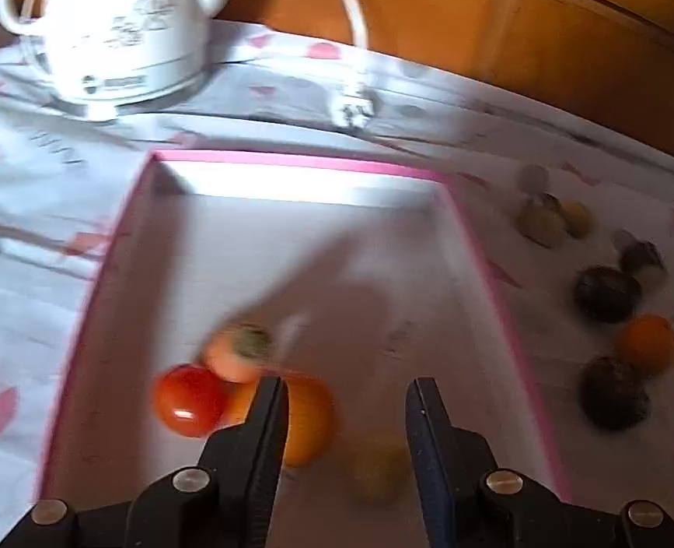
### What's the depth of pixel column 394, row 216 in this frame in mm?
303

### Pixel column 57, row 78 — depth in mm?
333

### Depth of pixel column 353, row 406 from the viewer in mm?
202

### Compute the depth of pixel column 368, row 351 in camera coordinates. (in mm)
225

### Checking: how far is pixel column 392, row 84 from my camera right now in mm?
448

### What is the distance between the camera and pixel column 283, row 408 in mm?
111

